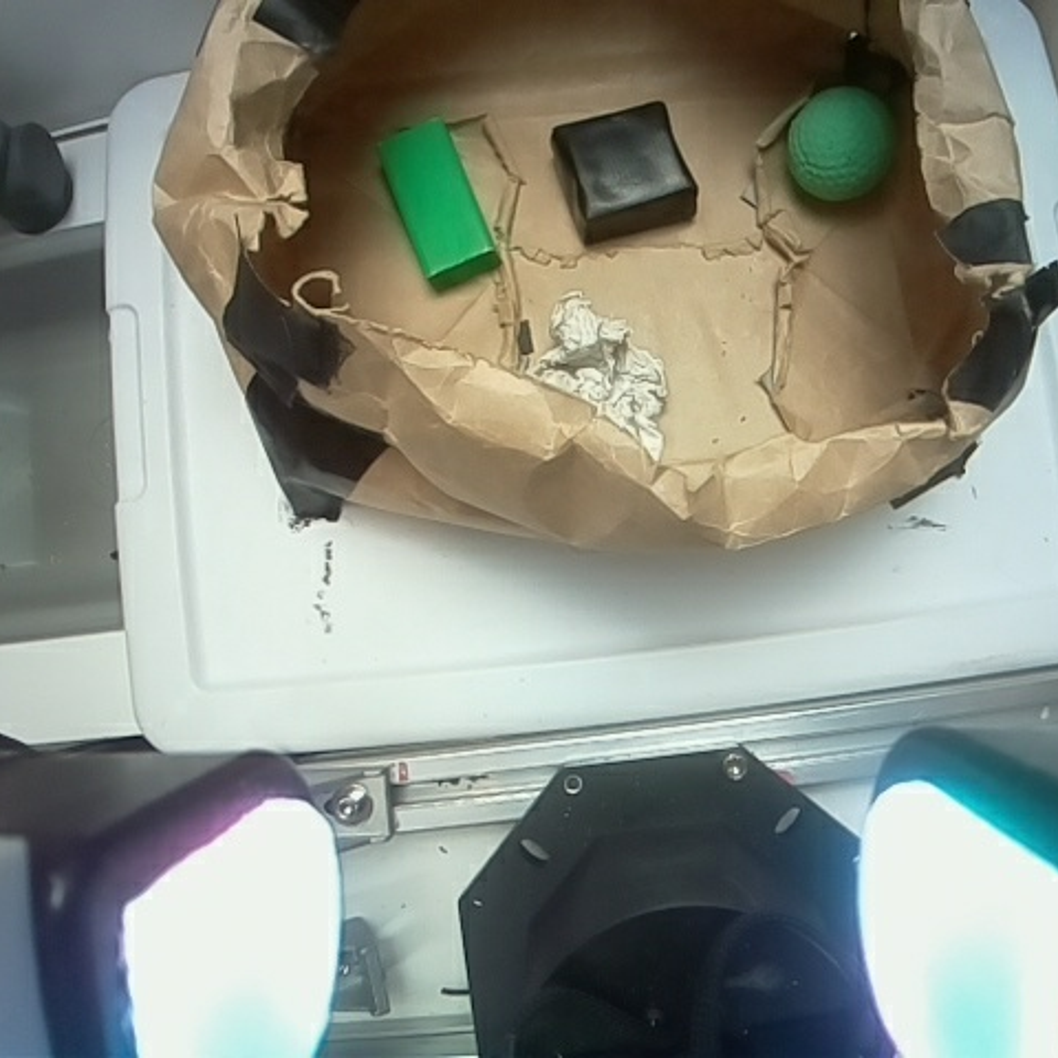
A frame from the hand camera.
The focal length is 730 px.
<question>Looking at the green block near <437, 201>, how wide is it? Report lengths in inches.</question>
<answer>1.2 inches</answer>
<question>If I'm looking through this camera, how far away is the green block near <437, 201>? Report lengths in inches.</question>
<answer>11.3 inches</answer>
